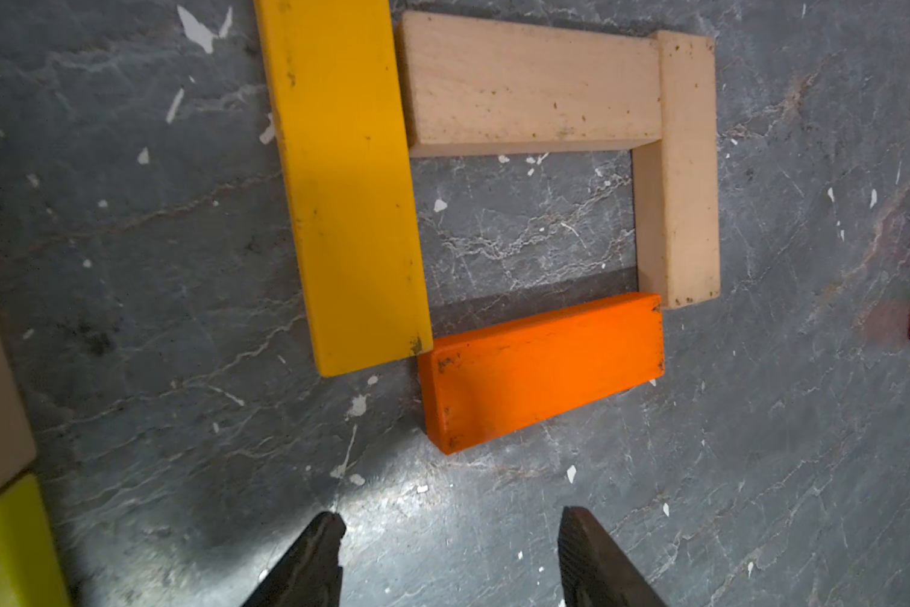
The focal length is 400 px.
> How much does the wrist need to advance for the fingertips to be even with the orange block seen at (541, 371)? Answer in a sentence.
I'd say 4 centimetres.
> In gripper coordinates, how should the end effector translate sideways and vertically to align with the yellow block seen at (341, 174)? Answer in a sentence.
The alignment correction needed for the yellow block seen at (341, 174) in the end effector's frame is 3 centimetres to the left and 7 centimetres up.
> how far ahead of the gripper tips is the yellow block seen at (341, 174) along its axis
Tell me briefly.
Looks like 4 centimetres.
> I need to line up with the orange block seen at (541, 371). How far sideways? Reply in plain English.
For the orange block seen at (541, 371): 3 centimetres to the right.
